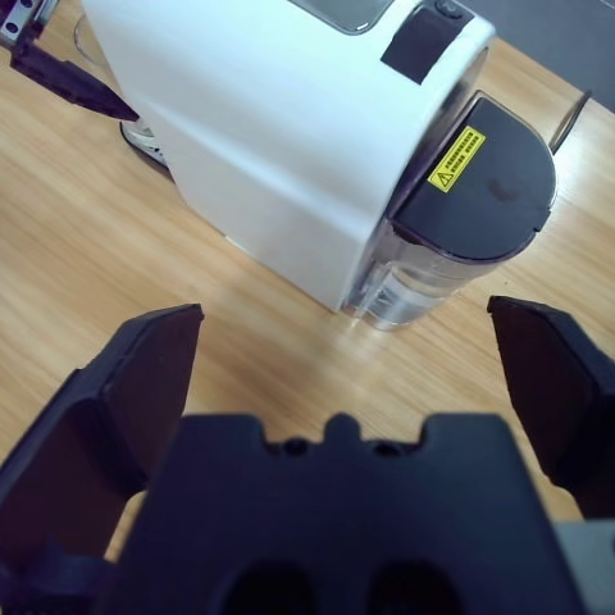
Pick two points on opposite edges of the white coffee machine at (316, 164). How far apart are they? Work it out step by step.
True span ≈ 26.5 cm
Endpoints: (167, 164), (551, 164)
Apparent span = 551 - 167 = 384 px
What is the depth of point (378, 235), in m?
0.211
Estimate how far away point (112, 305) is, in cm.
32.8
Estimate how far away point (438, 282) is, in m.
0.225
